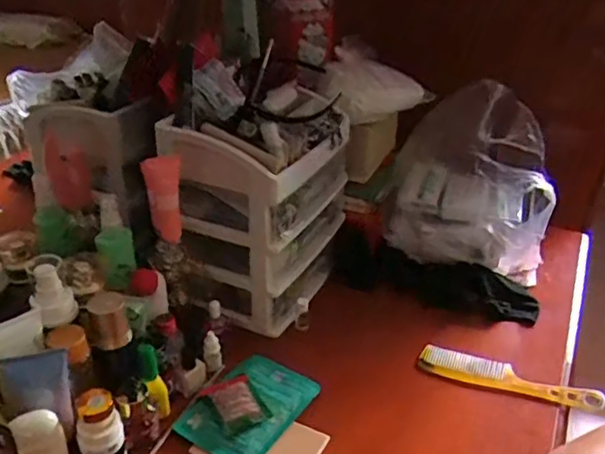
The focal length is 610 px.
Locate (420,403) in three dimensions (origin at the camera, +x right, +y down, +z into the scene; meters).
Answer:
(0.138, 0.205, 0.706)

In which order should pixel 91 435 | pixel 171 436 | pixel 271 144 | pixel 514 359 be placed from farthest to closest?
pixel 514 359, pixel 271 144, pixel 171 436, pixel 91 435

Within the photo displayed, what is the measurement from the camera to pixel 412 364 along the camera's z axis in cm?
74.9

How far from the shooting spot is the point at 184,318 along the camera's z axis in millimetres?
764

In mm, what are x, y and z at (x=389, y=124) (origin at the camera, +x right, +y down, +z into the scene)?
(139, -164, 976)

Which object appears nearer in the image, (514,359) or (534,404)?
(534,404)

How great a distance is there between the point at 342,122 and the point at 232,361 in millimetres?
375

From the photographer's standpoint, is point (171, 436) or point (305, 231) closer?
point (171, 436)

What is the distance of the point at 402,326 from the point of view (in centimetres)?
80.9

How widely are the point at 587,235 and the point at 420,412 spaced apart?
0.565 m

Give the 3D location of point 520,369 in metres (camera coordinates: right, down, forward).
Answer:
(0.288, 0.188, 0.803)

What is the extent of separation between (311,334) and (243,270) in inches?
4.87

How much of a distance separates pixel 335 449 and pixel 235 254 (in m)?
0.264

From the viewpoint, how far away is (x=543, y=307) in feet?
2.856

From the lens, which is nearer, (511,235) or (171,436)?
(171,436)

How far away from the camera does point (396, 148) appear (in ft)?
3.352

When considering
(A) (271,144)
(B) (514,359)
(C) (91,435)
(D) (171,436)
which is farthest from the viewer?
(B) (514,359)

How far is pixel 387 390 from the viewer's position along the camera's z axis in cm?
71.7

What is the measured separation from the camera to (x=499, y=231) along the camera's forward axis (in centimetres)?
89.9

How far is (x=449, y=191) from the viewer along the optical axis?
0.859 m

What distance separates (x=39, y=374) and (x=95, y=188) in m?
0.306

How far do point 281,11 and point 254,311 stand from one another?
447mm

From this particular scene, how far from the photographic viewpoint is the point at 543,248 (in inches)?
40.90
